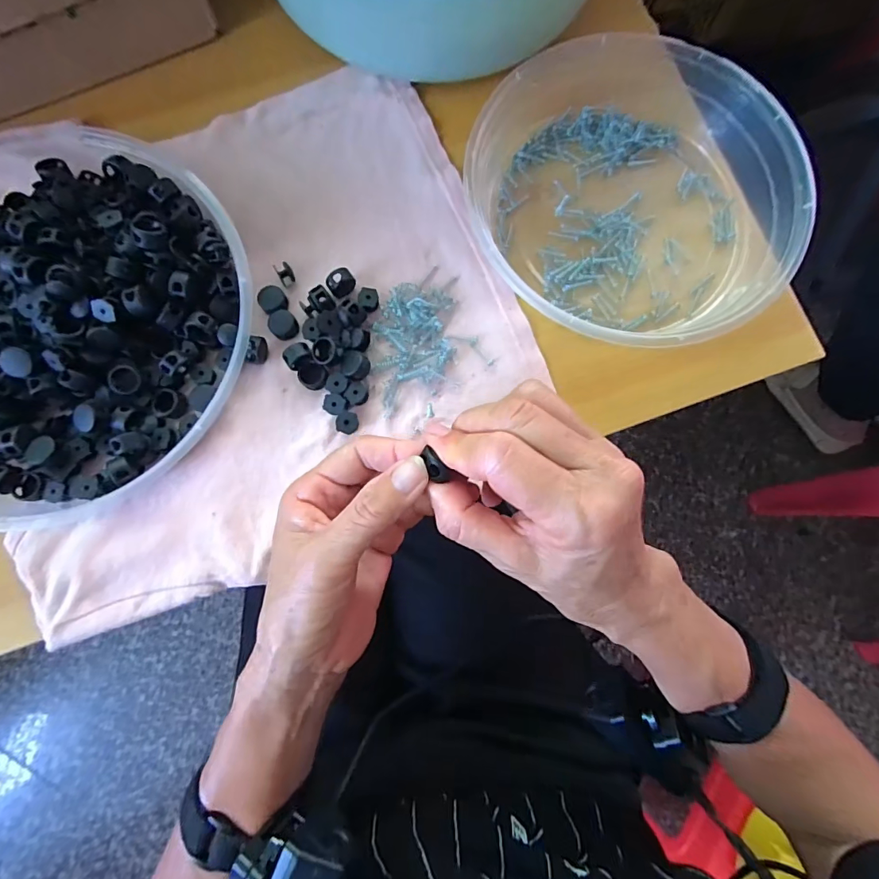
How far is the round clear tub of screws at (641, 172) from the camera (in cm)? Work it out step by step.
Endpoints: (464, 189), (817, 192)
Actual size ~ 22.5 cm
Size in pixels = sqrt((817 - 464)**2 + (192 - 189)**2) = 353 px
Focal length ~ 450 px
Distance = focal length * actual size / size in pixels = 450 * 22.5 / 353 = 28.7 cm
